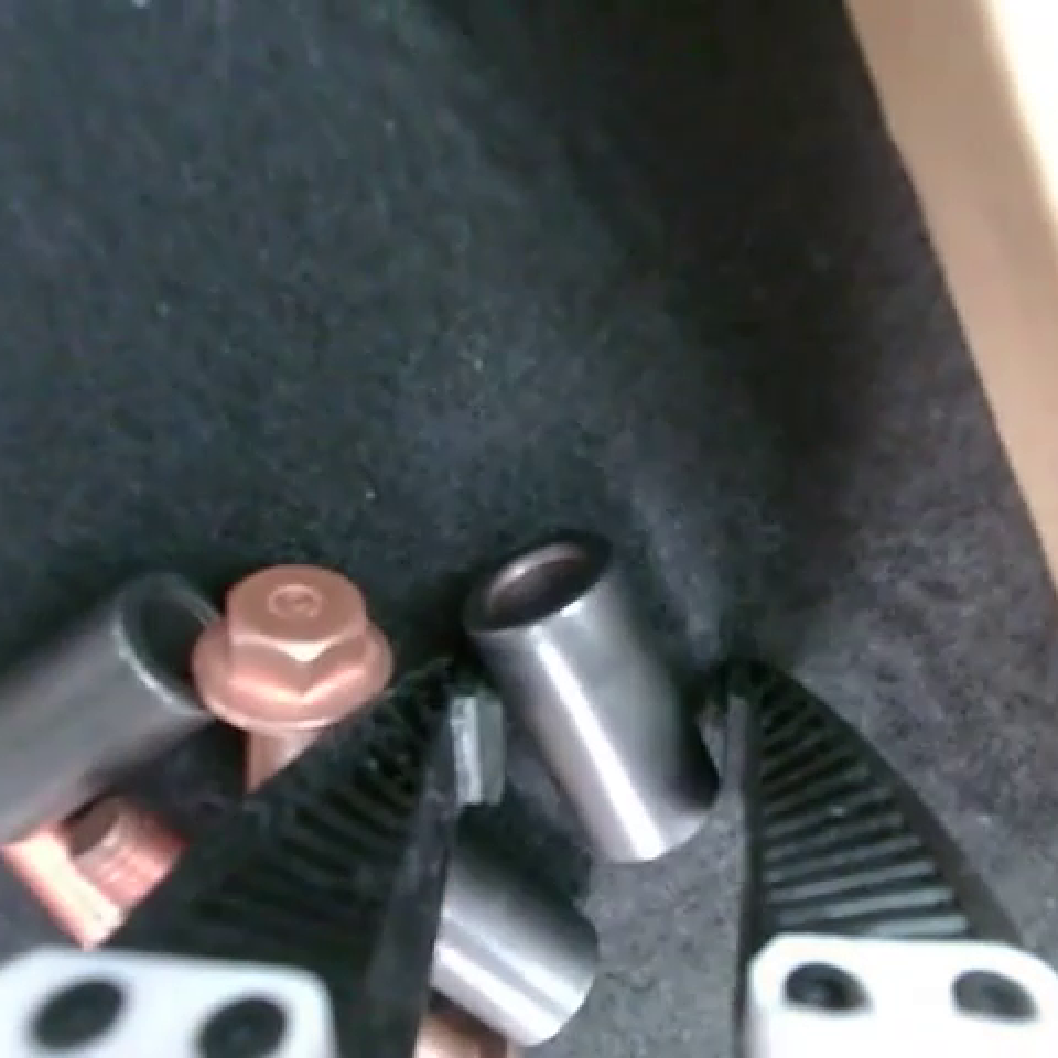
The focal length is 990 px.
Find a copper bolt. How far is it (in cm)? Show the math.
Location: (292, 660)
Edge pixels: (212, 709), (362, 600)
Apparent size = sqrt((362 - 212)^2 + (709 - 600)^2) = 185 px
Physical size: about 2.1 cm
Distance from the camera = focal length * physical size / apparent size = 990 * 2.1 / 185 = 11.2 cm
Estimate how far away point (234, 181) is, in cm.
9.4
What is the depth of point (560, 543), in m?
0.114
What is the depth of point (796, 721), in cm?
10.7
